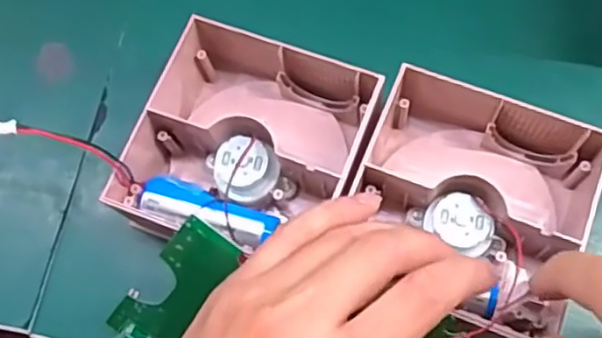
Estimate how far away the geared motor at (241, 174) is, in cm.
31.2
